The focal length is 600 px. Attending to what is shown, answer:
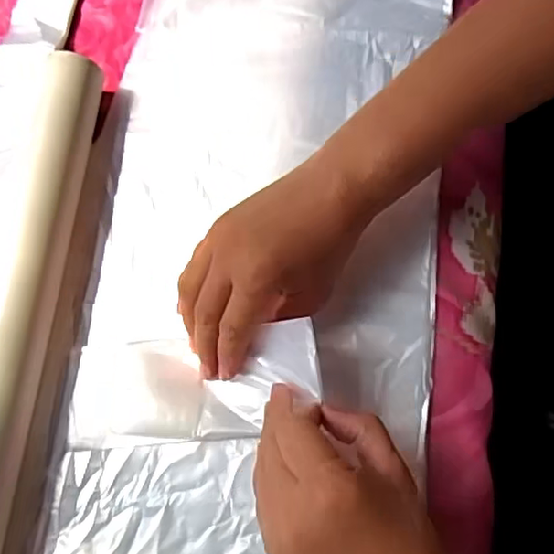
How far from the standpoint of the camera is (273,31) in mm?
429

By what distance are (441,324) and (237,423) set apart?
136mm

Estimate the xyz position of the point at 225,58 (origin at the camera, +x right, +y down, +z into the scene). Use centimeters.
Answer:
(-3.6, -15.4, 42.8)

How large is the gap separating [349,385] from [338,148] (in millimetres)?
135

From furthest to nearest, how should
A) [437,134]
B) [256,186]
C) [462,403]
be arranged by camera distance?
[256,186] > [462,403] > [437,134]

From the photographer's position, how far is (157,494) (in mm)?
343

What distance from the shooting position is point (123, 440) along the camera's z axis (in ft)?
1.145

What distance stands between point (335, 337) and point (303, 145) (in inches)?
5.14

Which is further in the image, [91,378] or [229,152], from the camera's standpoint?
[229,152]

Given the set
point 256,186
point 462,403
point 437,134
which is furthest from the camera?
point 256,186

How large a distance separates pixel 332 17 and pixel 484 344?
247 millimetres

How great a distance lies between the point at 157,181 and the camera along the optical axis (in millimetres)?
398

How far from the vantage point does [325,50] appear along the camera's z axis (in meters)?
0.421

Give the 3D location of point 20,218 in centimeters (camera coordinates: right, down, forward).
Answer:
(-15.2, -3.4, 36.1)

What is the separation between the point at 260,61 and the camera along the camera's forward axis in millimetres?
424

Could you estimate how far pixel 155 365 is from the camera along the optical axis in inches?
14.16

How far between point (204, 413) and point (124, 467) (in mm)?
54

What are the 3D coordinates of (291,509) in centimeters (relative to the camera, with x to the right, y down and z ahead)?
(0.6, 10.1, 26.0)

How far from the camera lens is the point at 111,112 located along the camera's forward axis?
16.25 inches

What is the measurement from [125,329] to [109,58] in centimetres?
19.8

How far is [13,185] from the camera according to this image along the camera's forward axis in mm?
372

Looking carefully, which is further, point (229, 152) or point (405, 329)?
point (229, 152)

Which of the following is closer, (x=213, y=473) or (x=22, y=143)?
(x=213, y=473)
